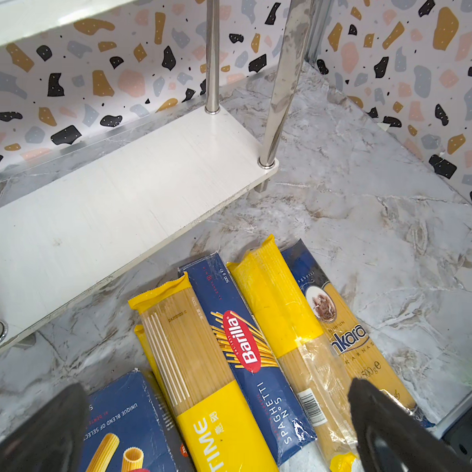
| width across the wide Barilla box at (285, 428) | 5.7 centimeters |
| camera depth of the wide Barilla box at (285, 428) | 32.0 centimeters |
